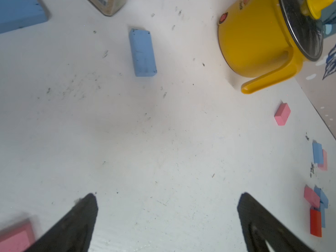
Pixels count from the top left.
The TCP must translate sideways to align with the pink block at <5, 239>, by 0.134 meters left.
The side of the gripper that the blue block at <143, 52> is on is the left.
In the gripper's frame, the blue block at <143, 52> sits relative to its pointing line, up or down, at 0.062 meters up.
For the fingers to point right at the pink block at <5, 239>, the wrist-cam view says move down.
Measured along the approach axis, the fingertips are short of the blue block at <143, 52> by 0.167 meters.
